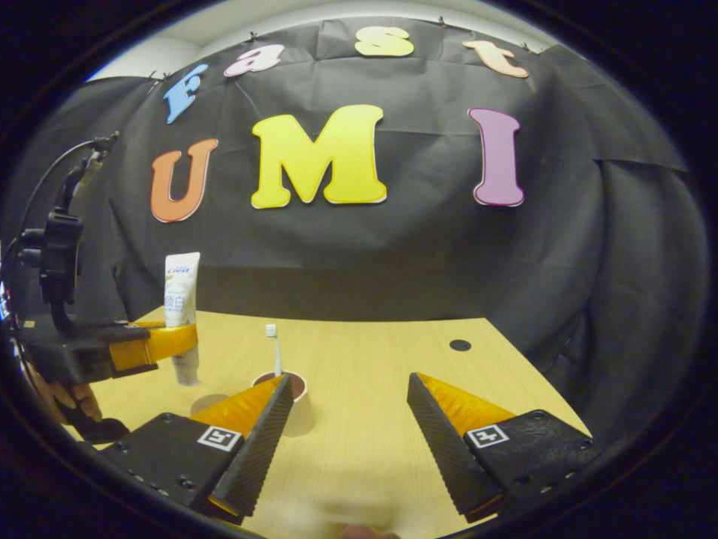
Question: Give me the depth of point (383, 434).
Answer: I'd say 264mm.

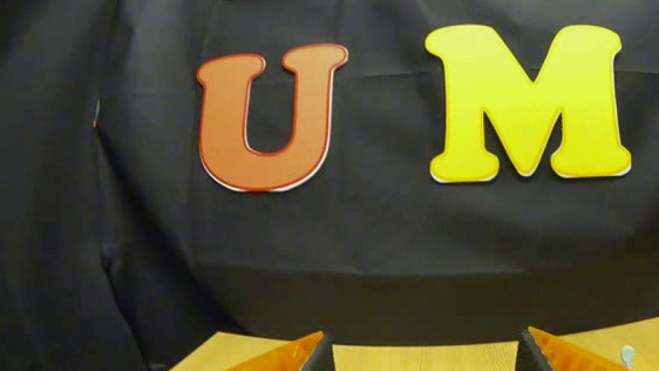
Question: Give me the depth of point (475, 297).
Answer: I'd say 577mm.

